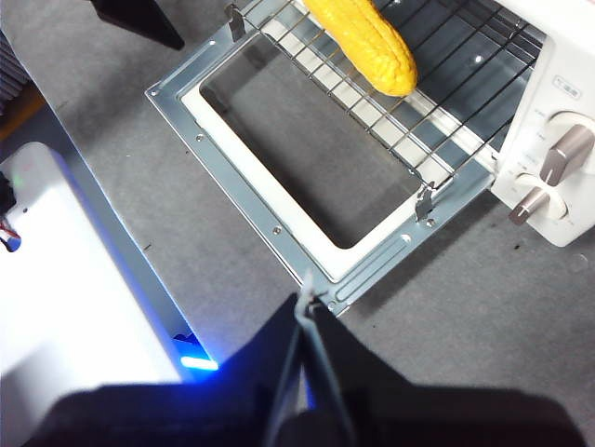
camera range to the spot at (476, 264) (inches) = 13
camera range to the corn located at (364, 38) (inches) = 12
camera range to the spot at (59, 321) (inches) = 16
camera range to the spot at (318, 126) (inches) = 16
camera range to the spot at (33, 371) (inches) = 16
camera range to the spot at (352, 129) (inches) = 16
